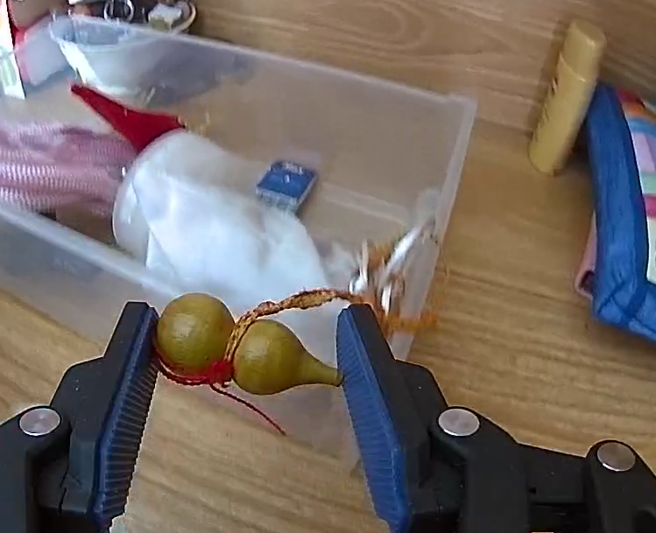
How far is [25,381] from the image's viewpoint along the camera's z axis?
0.206m

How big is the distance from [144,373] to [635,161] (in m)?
0.266

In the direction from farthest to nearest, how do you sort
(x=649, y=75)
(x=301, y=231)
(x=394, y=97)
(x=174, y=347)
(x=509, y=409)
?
(x=649, y=75)
(x=394, y=97)
(x=509, y=409)
(x=301, y=231)
(x=174, y=347)

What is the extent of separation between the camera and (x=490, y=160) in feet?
1.158

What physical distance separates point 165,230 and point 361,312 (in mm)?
76

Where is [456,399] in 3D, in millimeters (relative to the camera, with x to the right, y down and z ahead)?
(57, 59, 230)

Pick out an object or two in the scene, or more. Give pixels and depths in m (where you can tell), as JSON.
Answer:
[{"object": "white pouch", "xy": [218, 219], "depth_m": 0.156}, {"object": "orange cord", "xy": [306, 302]}, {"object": "gourd charm", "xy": [244, 346], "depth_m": 0.109}]

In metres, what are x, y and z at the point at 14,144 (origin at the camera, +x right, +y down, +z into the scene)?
(-0.137, -0.051, 0.205)

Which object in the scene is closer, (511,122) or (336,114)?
(336,114)

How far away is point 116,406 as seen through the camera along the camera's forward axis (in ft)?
0.260

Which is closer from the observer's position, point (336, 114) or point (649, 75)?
point (336, 114)

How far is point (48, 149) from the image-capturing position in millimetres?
218

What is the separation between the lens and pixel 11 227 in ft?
0.577

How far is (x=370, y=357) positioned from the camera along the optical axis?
0.098 meters

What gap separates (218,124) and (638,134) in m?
0.252

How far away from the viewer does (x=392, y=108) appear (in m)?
0.264

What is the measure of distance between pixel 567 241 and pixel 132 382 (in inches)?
11.19

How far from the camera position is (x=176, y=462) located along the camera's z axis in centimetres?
19.6
